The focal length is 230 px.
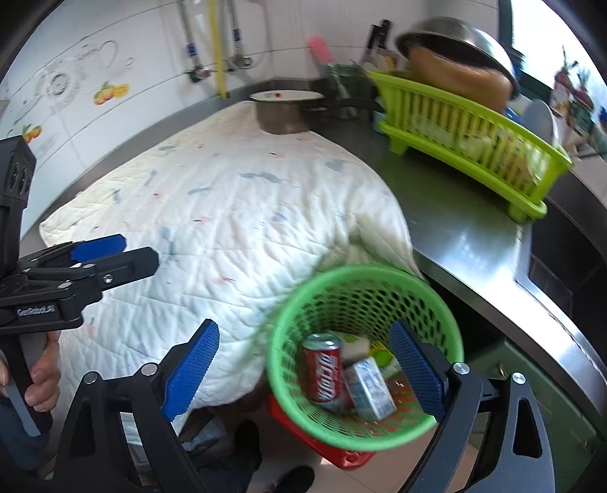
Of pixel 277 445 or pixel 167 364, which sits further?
pixel 277 445

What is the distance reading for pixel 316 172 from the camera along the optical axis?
0.39 meters

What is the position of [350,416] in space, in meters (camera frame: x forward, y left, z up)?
(0.360, -0.090, -0.300)

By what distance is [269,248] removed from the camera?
0.30 metres

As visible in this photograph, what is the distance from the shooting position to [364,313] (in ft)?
1.43

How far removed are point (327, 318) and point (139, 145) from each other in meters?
0.63

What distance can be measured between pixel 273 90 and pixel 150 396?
842mm

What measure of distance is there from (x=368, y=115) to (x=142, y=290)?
2.404 feet

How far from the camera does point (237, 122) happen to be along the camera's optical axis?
595mm

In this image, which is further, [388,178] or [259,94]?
[259,94]

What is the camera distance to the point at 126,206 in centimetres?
41.7

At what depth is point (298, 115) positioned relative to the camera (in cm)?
48.3

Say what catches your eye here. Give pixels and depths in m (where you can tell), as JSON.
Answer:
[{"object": "small drink carton", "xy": [370, 387], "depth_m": 0.323}, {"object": "sink", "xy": [562, 266]}, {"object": "lime dish rack", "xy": [470, 133], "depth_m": 0.286}, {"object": "red cola can", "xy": [324, 370], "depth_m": 0.331}, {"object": "white quilted cloth", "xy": [243, 212], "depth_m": 0.344}, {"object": "green mesh basket", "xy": [364, 279]}]

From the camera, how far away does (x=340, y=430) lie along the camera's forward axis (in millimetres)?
247

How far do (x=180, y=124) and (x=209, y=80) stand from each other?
165 millimetres

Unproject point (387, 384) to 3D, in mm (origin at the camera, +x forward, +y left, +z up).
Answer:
(342, -147, -219)

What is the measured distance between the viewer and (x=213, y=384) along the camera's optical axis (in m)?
0.30

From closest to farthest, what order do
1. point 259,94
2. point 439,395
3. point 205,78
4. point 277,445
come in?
point 439,395 < point 205,78 < point 259,94 < point 277,445
